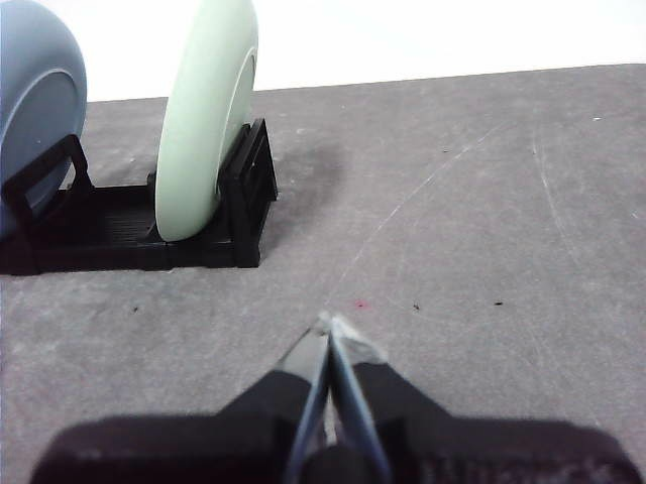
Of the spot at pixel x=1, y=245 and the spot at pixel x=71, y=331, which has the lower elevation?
The spot at pixel x=71, y=331.

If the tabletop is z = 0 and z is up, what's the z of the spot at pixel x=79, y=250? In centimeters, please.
1.9 centimeters.

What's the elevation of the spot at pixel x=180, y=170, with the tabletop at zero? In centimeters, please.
10.0 centimeters.

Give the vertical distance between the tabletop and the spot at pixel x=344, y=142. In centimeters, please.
0.0 centimeters.

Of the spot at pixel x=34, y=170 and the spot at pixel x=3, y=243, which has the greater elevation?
The spot at pixel x=34, y=170.

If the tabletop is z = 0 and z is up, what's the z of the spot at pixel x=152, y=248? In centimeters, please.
1.9 centimeters.

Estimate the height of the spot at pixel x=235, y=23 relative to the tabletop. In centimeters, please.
16.6 centimeters.

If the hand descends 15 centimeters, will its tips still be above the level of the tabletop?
No.

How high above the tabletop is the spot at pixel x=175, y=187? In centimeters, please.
8.9 centimeters.

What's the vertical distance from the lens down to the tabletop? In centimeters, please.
21.3 centimeters.

